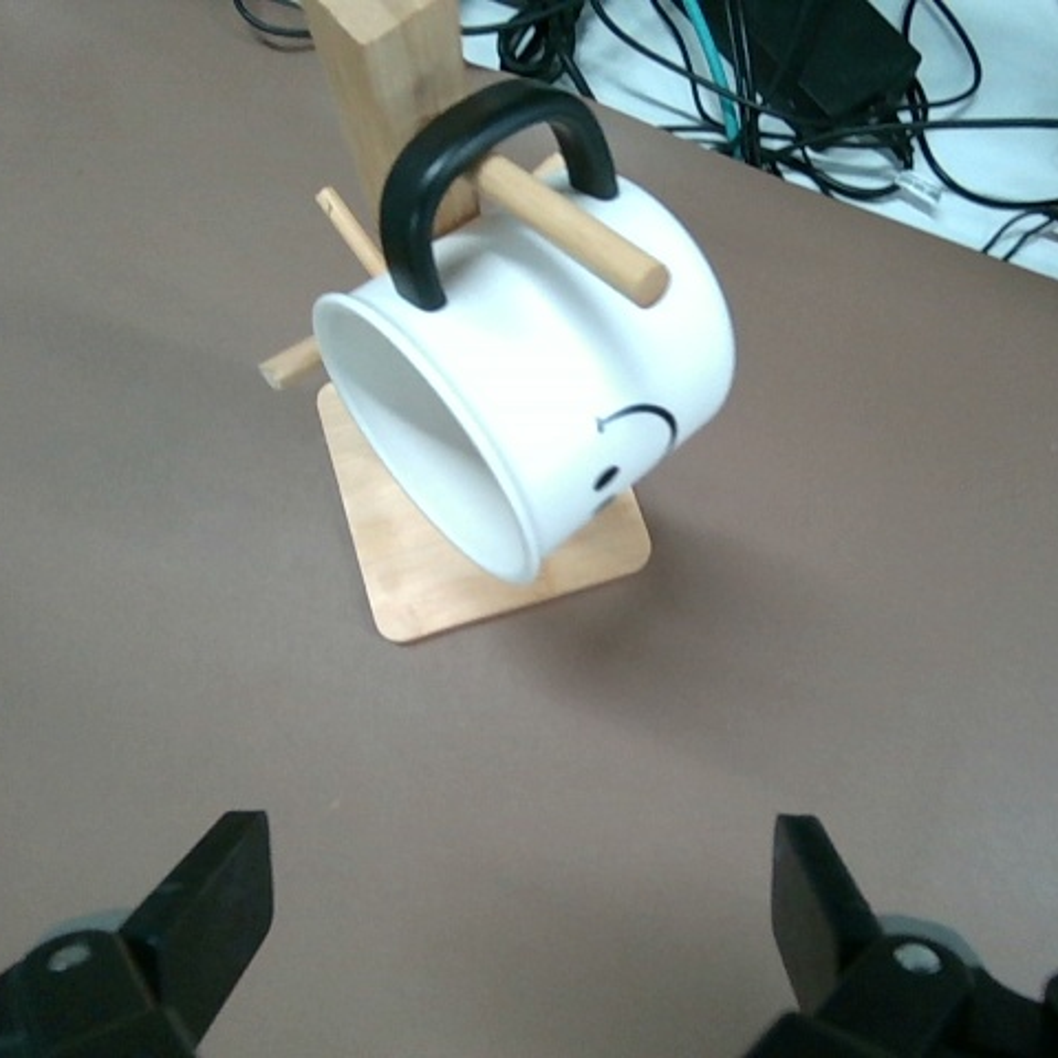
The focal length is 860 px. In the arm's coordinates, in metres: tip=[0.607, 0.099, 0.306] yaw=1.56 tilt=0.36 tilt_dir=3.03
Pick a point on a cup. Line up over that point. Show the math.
Cup: pixel (549, 397)
Where the gripper would land: (539, 808)
Error right in the picture ~ 0.006 m
Error up in the picture ~ 0.105 m
Picture right, in the arm's axes = (cos(yaw), sin(yaw)) = (cos(1.56), sin(1.56)) = (0.011, 1.000)
Picture up, in the arm's axes = (-sin(yaw), cos(yaw)) = (-1.000, 0.011)
Move = error right * picture right + error up * picture up = 0.006 * (0.011, 1.000) + 0.105 * (-1.000, 0.011) = (-0.105, 0.007) m
Goal = tip + move = (0.607, 0.099) + (-0.105, 0.007) = (0.502, 0.106) m
Length of the move = sqrt((-0.105)**2 + 0.007**2) = 0.105 m
Lined up before the move (within 0.02 m)? 0.105 >= 0.02, so no
